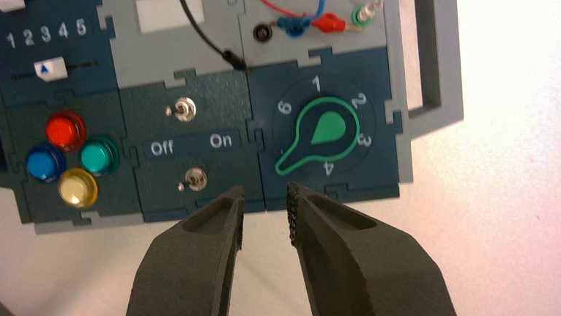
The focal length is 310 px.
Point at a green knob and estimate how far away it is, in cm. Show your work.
Pixel: (324, 132)
Edge pixels: (294, 129), (347, 154)
Size in the image = sqrt((347 - 294)**2 + (154 - 129)**2) = 59 px
Actual size ~ 3.9 cm
Distance from the camera = focal length * actual size / size in the image = 310 * 3.9 / 59 = 20.5 cm
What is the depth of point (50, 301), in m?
0.378
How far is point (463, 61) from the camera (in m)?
0.292
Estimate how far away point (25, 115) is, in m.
0.251
